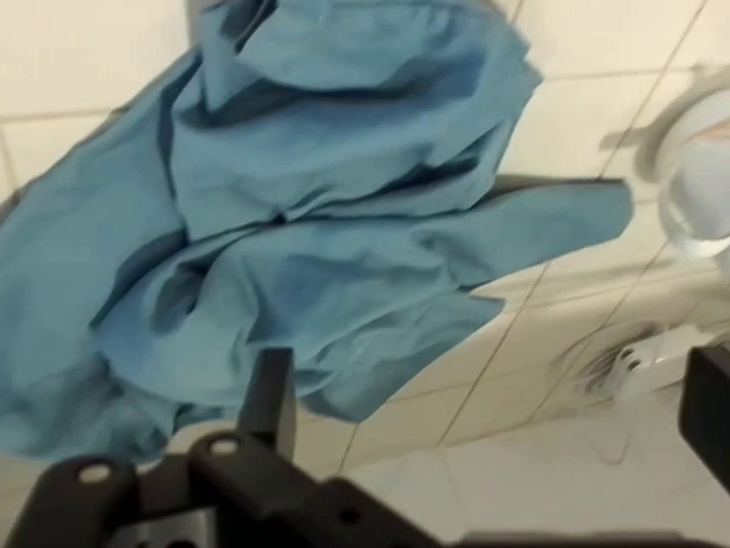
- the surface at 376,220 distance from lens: 372 millimeters
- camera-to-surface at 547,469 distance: 772 millimeters
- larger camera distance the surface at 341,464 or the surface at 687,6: the surface at 341,464
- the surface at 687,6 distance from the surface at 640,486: 567 millimeters
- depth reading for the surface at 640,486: 781 millimeters
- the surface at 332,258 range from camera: 377 millimeters
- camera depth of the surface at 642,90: 407 millimeters
